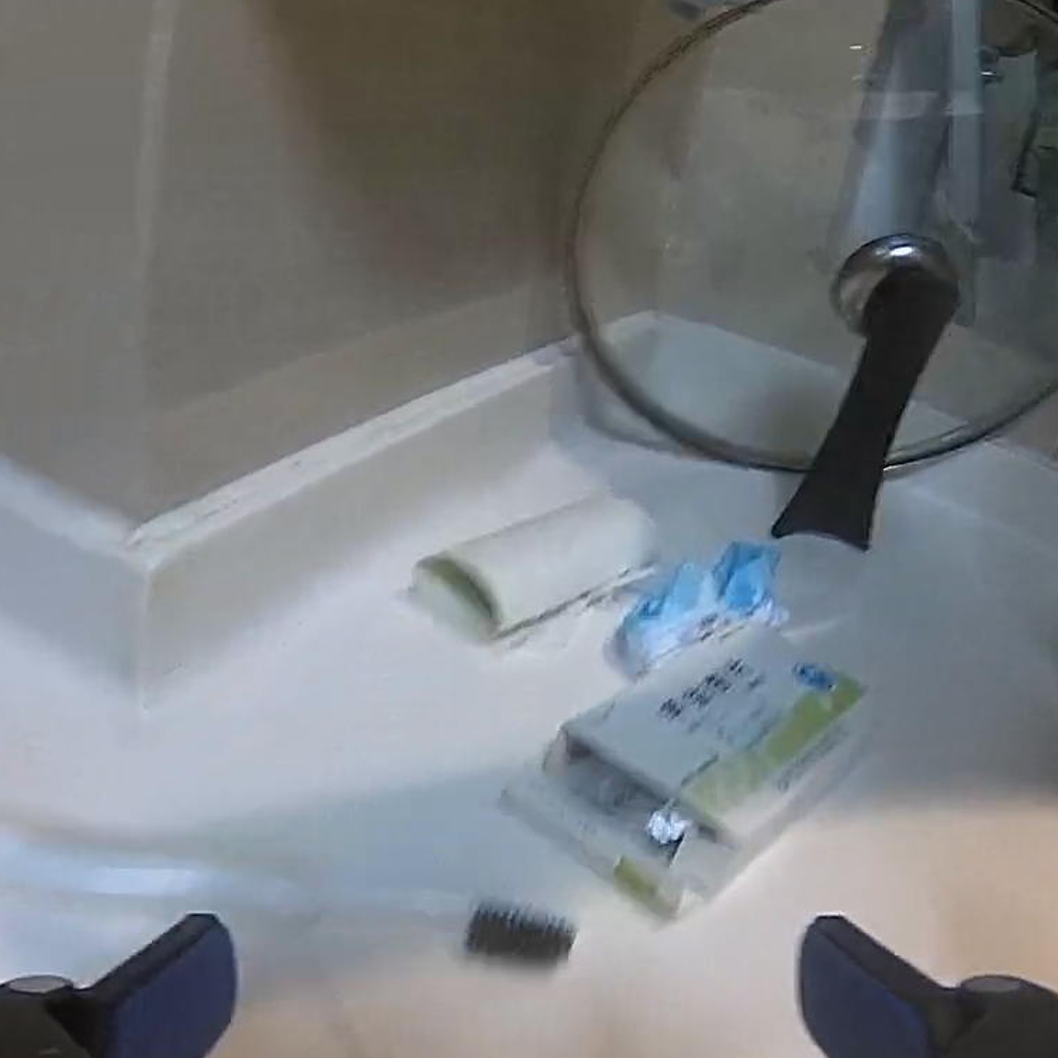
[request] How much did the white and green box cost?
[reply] Can't tell from the photo
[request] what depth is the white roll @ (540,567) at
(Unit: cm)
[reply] 41.8 centimetres.
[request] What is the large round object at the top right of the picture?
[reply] A glass lid with a black handle
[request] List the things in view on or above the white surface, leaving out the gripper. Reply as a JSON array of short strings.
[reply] ["glass lid with black handle", "pale rolled or curved object", "crumpled blue and white wrapper", "white and green box", "small black bristled object"]
